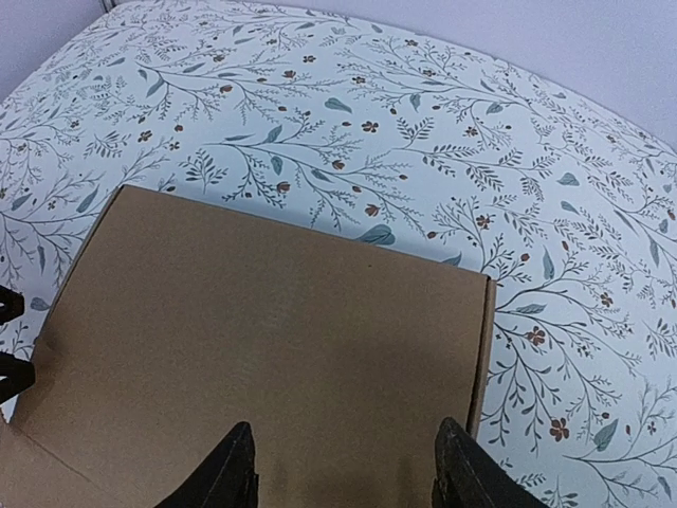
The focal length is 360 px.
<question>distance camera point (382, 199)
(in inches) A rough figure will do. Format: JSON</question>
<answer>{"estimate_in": 12}</answer>
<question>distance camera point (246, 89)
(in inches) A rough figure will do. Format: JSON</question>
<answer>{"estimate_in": 14}</answer>
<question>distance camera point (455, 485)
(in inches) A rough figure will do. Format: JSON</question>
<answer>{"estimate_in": 3}</answer>
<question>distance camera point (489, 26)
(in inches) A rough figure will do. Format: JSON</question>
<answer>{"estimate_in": 16}</answer>
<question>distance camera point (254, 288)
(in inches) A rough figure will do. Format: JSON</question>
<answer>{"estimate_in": 8}</answer>
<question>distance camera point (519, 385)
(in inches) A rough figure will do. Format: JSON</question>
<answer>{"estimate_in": 9}</answer>
